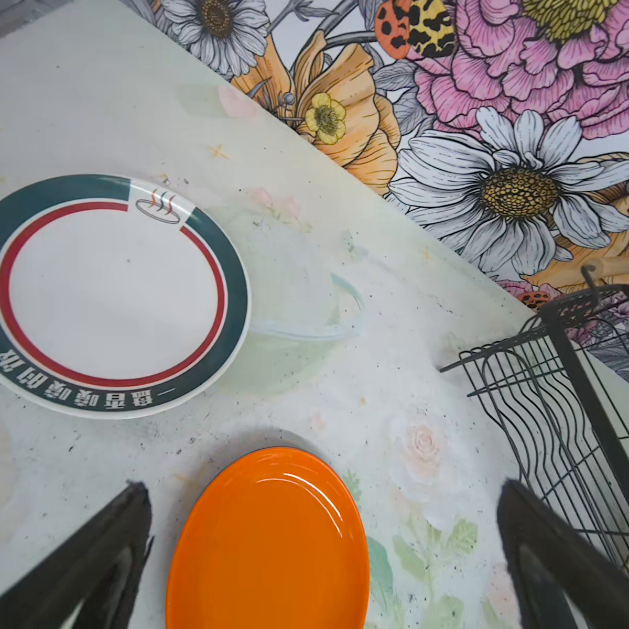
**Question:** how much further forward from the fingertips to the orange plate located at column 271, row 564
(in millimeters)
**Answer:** 89mm

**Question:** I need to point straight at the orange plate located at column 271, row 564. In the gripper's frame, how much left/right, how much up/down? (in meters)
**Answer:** 0.038m to the left, 0.186m down

